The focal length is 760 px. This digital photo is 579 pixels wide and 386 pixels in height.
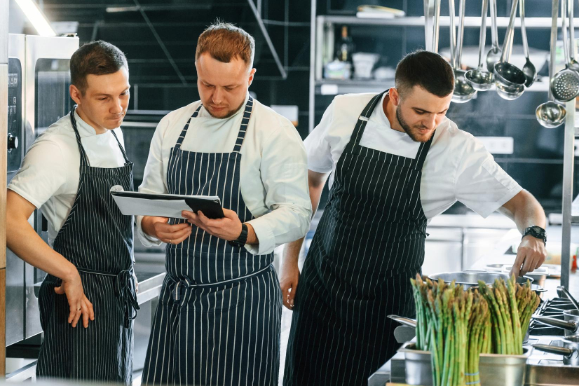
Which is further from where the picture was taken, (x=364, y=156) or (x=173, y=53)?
(x=173, y=53)

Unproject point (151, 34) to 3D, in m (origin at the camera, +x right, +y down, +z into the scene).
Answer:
(-1.14, -1.31, 6.24)

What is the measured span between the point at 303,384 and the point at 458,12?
4.93 meters

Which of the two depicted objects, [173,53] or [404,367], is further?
[173,53]

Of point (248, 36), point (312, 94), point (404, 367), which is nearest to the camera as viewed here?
point (404, 367)

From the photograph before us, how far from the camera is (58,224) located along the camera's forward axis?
7.75 feet

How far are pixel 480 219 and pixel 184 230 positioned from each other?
4.97 m

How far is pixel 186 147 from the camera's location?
225 centimetres

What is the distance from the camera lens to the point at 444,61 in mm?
2369

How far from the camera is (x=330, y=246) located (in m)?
2.55

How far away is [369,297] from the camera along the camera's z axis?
8.17ft

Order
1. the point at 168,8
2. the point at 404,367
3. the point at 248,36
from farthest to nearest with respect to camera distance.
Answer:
the point at 168,8, the point at 248,36, the point at 404,367

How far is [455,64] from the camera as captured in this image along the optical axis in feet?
9.49

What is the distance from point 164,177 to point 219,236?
0.38 m

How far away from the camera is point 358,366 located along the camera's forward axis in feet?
8.10

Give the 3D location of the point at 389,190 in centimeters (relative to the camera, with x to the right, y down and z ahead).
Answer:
(33, -1, 251)

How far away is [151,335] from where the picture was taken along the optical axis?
89.3 inches

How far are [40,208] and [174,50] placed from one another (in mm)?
4243

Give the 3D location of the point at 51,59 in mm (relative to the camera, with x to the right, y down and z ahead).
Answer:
(-946, -532, 3004)

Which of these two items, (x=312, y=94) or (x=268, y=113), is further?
(x=312, y=94)

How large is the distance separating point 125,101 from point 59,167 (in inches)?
11.4

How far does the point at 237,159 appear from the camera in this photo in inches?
86.0

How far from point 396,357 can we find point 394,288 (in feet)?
2.54
